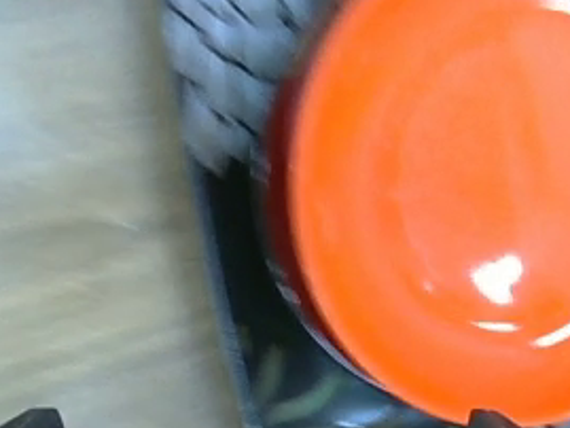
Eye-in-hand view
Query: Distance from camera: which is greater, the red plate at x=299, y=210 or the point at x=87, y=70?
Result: the point at x=87, y=70
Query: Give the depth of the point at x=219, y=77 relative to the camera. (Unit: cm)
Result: about 24.4cm
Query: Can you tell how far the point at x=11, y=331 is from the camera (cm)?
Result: about 26.0cm
